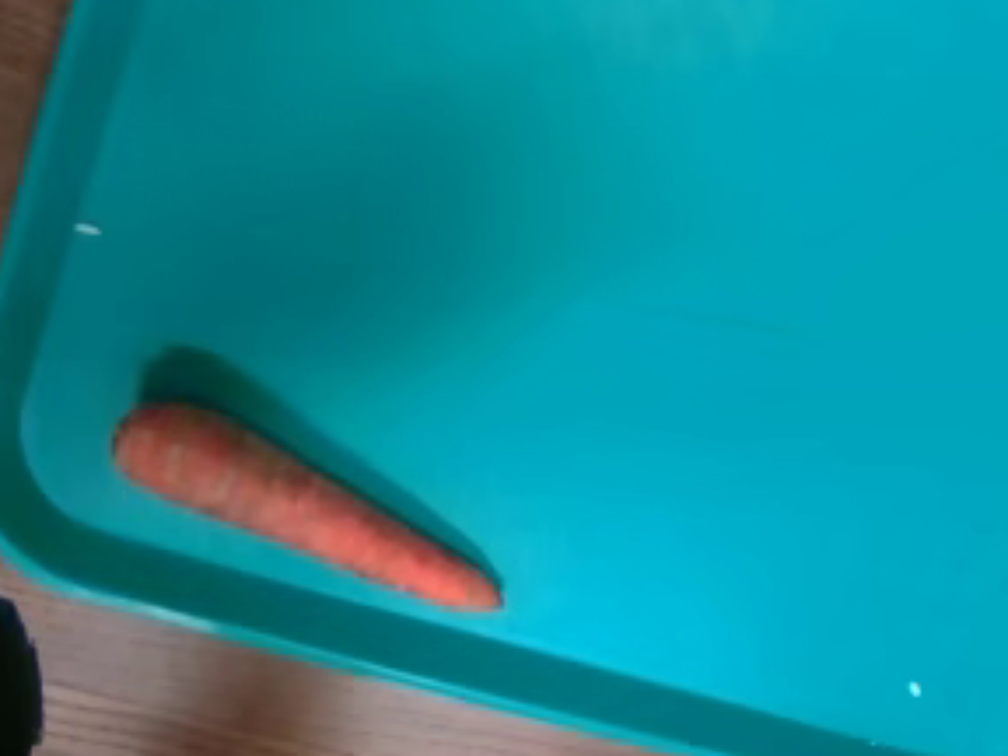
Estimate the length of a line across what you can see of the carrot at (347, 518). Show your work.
True span ≈ 11.9 cm
Opposite edges: (121, 429), (482, 572)
Span in the image = sqrt((482 - 121)^2 + (572 - 429)^2) = 388 px
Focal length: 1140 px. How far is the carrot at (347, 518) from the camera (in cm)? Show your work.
Distance = focal length * true span / span in the image = 1140 * 11.9 / 388 = 35.0 cm
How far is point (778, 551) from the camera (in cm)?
38.3
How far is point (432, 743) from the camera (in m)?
0.384
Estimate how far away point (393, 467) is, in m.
0.356
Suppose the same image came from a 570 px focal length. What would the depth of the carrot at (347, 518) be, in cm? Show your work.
Distance = focal length * true span / span in the image = 570 * 11.9 / 388 = 17.5 cm
